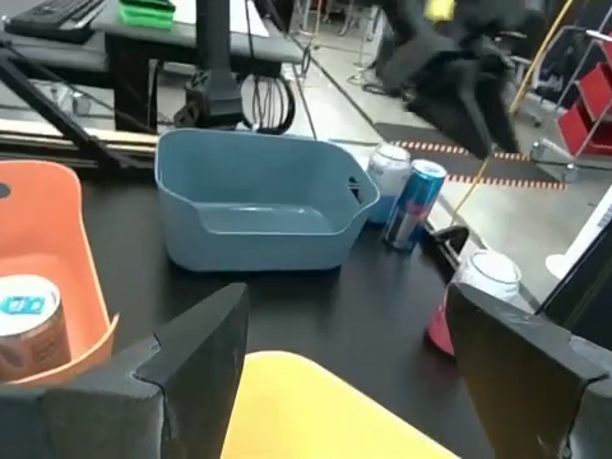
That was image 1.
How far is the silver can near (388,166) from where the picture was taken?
643 millimetres.

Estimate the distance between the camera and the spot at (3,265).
437 millimetres.

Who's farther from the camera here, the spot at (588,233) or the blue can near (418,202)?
The spot at (588,233).

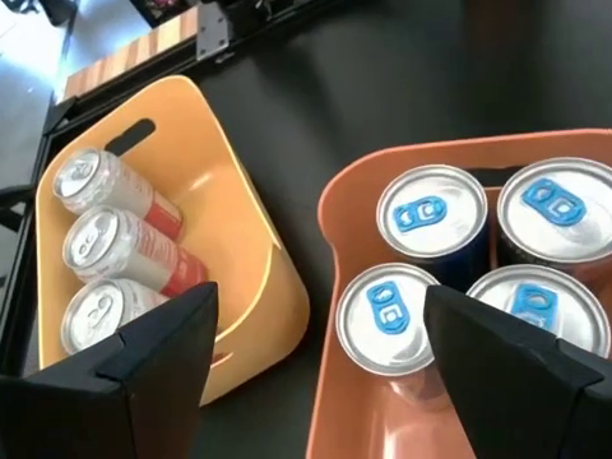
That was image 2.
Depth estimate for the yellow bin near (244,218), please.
417 millimetres.

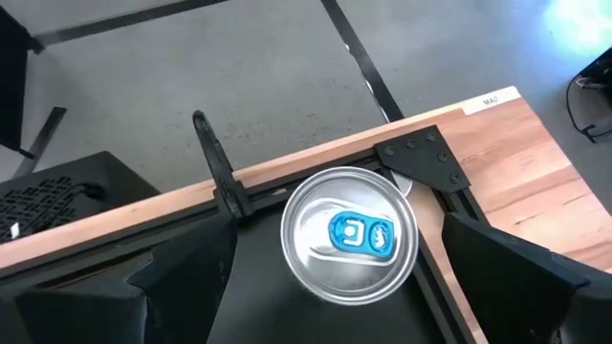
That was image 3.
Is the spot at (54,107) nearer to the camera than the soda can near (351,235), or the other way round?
The soda can near (351,235).

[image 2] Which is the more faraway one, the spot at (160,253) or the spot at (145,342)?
The spot at (160,253).

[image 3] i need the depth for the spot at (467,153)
281 millimetres.

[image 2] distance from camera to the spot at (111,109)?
636 millimetres.

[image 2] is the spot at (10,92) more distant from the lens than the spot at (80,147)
Yes.

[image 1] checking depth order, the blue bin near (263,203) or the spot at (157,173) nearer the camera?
The spot at (157,173).

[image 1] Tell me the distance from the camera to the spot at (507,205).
2875 millimetres.

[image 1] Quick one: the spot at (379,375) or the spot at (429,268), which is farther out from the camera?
The spot at (429,268).

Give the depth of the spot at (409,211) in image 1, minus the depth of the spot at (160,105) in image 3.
-593 millimetres.

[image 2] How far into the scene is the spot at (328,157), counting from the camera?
425 millimetres.

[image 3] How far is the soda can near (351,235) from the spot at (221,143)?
1105 millimetres.

